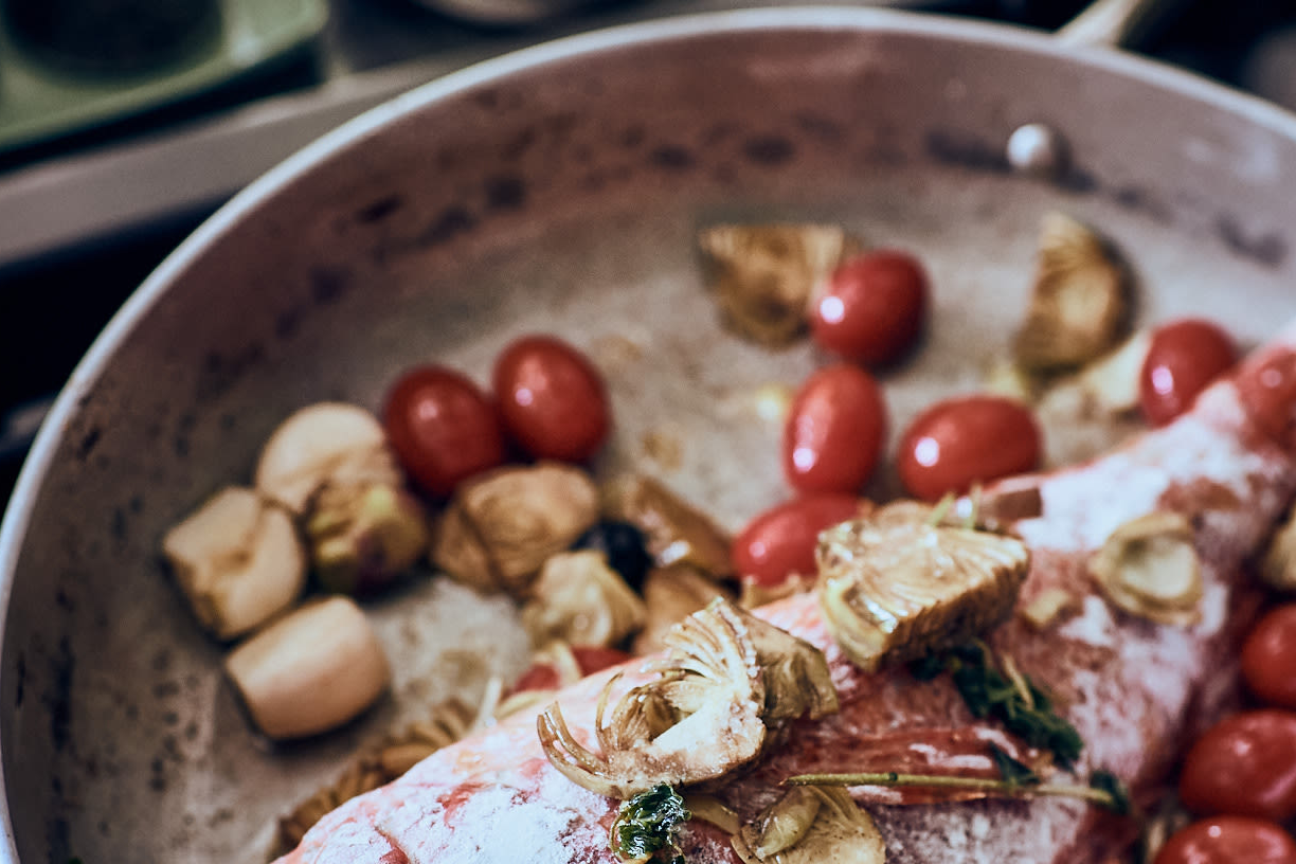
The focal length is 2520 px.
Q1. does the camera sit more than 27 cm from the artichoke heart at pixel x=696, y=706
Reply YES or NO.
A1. YES.

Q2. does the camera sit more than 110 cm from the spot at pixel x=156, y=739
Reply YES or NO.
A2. NO.

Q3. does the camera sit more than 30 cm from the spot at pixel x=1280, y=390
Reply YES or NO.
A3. YES.

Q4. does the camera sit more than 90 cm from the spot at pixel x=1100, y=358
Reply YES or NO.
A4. NO.

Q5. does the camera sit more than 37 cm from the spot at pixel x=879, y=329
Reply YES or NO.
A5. YES.

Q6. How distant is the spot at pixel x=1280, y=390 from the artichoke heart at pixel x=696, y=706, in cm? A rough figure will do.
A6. 20

